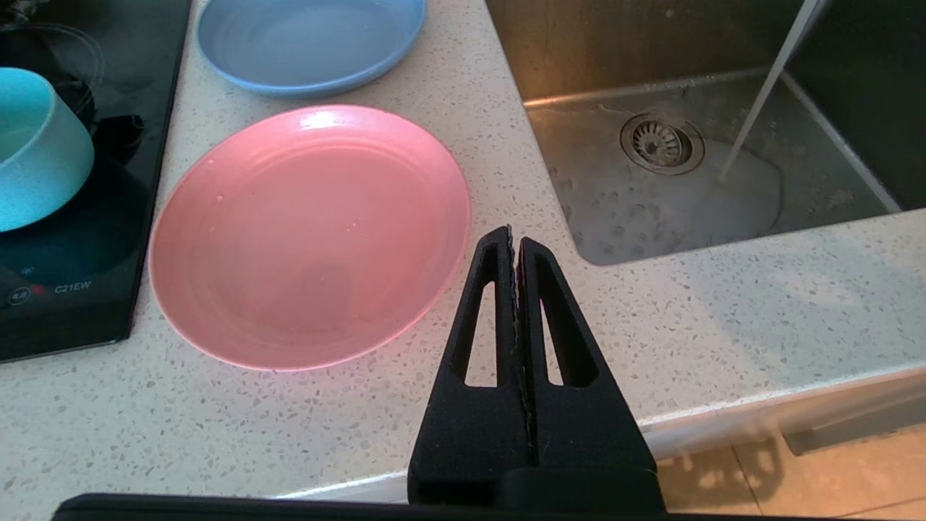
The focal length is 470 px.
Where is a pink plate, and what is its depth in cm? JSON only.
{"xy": [312, 231], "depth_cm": 31.7}
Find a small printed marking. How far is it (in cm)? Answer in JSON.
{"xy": [71, 288], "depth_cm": 29.9}
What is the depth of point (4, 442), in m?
0.257
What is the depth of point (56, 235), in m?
0.319
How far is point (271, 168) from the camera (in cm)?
34.1
